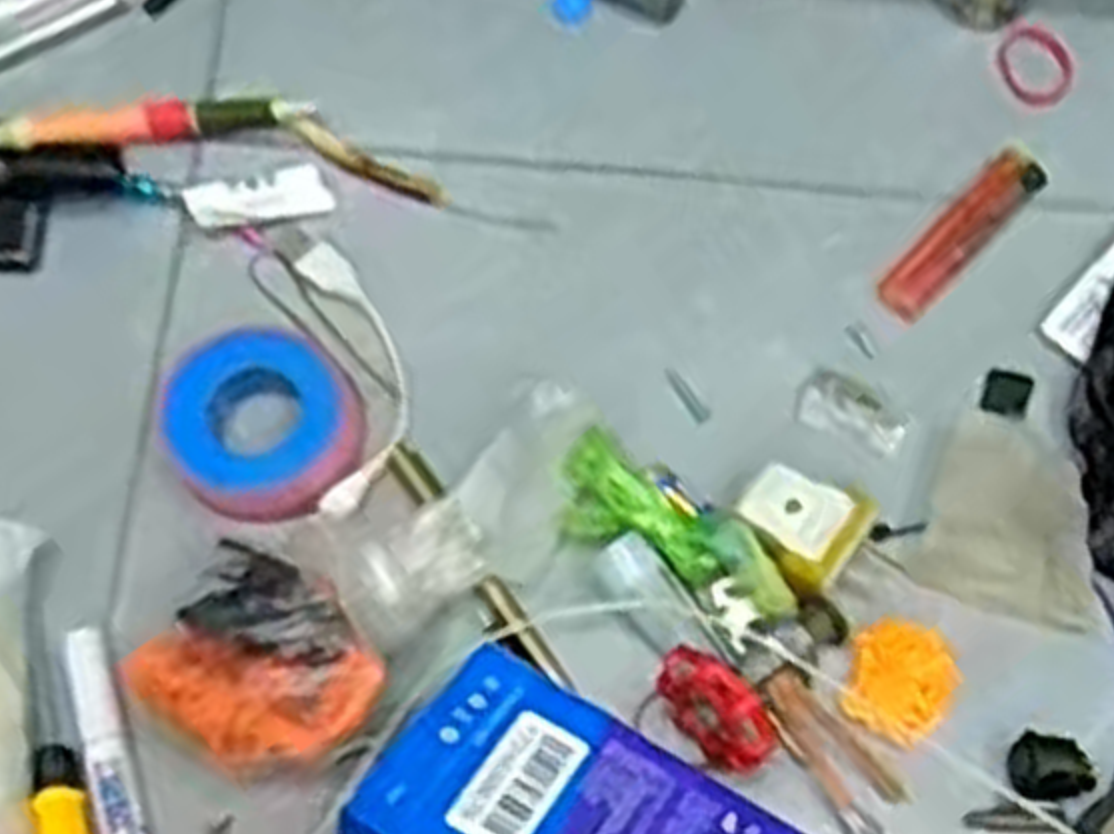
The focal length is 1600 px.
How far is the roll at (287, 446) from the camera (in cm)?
57.8
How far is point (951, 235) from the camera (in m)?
0.613
